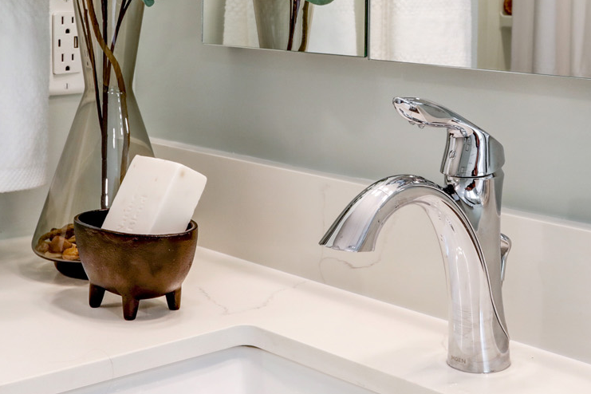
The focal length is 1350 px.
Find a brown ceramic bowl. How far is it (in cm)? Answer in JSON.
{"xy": [133, 262], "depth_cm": 116.6}
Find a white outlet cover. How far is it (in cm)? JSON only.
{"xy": [64, 49], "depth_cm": 144.4}
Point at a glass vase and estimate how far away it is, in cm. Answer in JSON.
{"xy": [95, 128], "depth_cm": 130.5}
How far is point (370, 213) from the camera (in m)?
0.999
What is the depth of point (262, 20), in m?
1.376
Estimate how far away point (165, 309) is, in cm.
121.9
